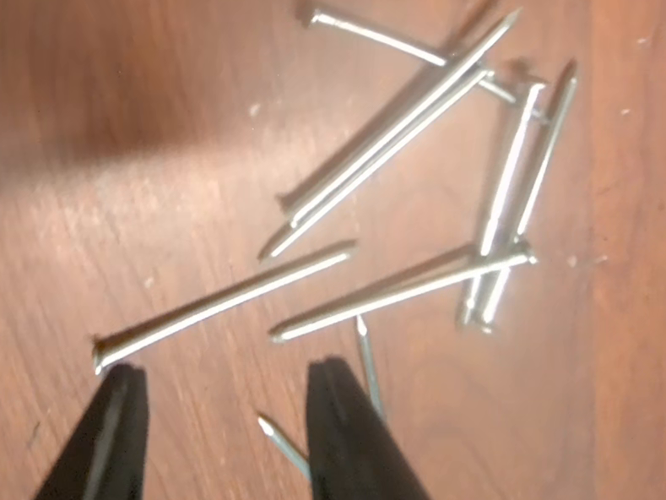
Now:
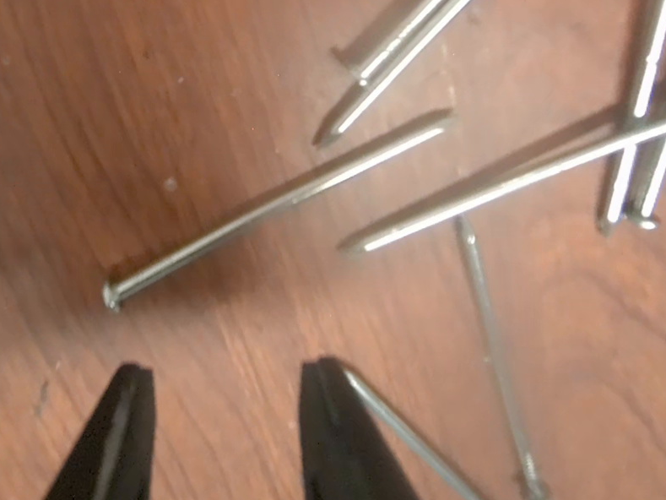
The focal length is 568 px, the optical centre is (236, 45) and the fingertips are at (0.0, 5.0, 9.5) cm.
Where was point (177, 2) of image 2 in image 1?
[168, 158]
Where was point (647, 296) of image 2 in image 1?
[488, 377]
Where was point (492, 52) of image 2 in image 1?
[387, 203]
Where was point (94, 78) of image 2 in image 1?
[102, 206]
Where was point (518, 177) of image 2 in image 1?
[402, 291]
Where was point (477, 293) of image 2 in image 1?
[366, 370]
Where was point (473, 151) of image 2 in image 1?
[369, 270]
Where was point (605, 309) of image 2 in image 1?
[458, 385]
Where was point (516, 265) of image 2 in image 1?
[395, 351]
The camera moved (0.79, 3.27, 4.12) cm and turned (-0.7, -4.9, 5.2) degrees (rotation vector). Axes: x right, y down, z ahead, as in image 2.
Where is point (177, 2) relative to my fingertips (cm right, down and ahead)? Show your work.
In image 1: (168, 158)
Lens distortion: small, but non-square pixels can throw off triangulation
Depth: about 10.3 cm
Right of the camera = (x - centre x) * depth / focal length = (177 - 236) * 10.3 / 568 = -1.1 cm
Down from the camera = (y - centre y) * depth / focal length = (2 - 45) * 10.3 / 568 = -0.8 cm
Offset = (right, down, depth) - fingertips = (-1.1, -0.8, 10.3) - (0.0, 5.0, 9.5) = (-1.1, -5.8, 0.8) cm
Between the fingers? no
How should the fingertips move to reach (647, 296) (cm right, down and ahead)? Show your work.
In image 1: (488, 377)
Lens distortion: small
Without the rotation = (488, 377) rotated by (0.7, 4.9, -5.2) degrees = (577, 355)
Disparity in x = 577 - 647 = -70 px
Pixels from centre = 577 - 236 = 341 px
Depth = (focal length * move right - pixels from centre * move ahead) / disparity = (568 * 0.79 - 341 * 4.12) / (-70) = (448.72 - 1404.92) / (-70) = -956.2 / (-70) = 13.7 cm
Right of the camera: about 10.0 cm
Down from the camera: about 5.6 cm
Offset = (right, down, depth) - fingertips = (10.0, 5.6, 13.7) - (0.0, 5.0, 9.5) = (10.0, 0.6, 4.2) cm
Between the fingers? no
